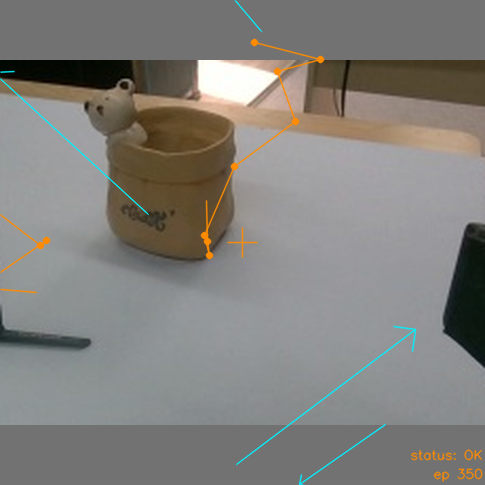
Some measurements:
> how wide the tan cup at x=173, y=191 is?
76 mm
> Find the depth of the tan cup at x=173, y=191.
267 mm
